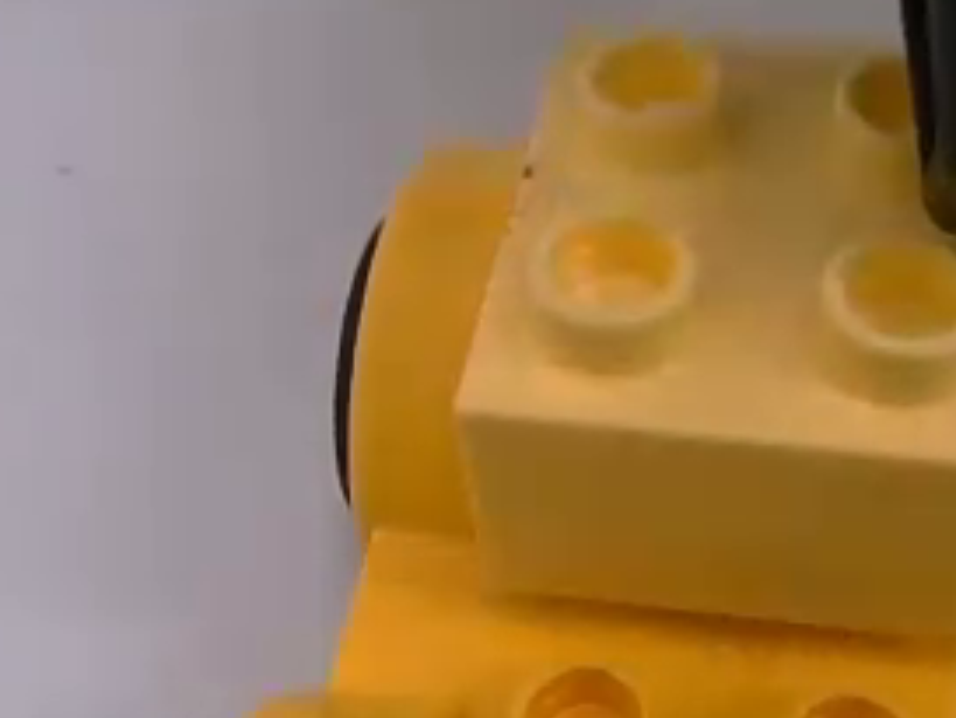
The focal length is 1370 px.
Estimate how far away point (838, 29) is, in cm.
15.8
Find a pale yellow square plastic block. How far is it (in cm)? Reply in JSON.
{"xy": [737, 523], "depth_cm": 8.1}
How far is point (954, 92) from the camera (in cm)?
7.0
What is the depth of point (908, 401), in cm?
7.7
